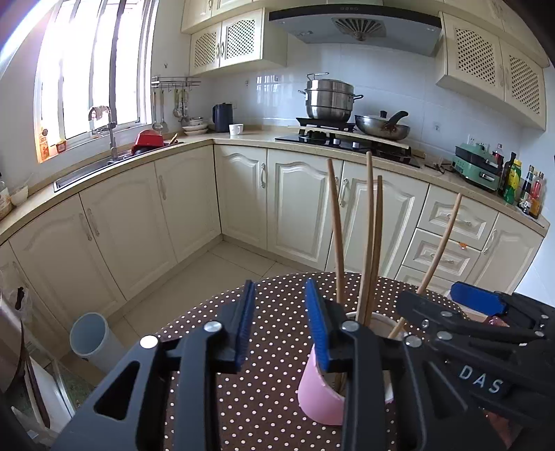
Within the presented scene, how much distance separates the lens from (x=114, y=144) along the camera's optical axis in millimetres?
965

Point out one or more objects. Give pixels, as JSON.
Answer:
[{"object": "grey bin", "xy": [92, 338]}]

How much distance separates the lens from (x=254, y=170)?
1181mm

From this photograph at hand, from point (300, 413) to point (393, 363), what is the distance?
0.563ft

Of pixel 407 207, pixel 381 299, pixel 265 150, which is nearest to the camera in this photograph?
pixel 381 299

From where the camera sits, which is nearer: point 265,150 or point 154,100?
point 265,150

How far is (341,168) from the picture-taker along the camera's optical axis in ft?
3.018

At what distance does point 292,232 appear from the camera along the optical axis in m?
1.253

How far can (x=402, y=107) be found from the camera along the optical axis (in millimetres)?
1039

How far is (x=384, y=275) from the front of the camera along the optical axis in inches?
41.50

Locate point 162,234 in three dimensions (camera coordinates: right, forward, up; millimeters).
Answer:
(-672, 1097, -11)

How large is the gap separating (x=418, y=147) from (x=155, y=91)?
1925 millimetres

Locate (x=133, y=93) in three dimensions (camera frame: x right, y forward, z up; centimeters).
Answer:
(-111.8, 108.1, 106.3)

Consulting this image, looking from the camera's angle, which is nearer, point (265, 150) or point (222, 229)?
point (265, 150)

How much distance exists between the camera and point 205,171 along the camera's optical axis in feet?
4.100

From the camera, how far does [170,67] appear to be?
1154 millimetres

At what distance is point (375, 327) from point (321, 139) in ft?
3.673

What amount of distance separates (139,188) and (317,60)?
1420 mm
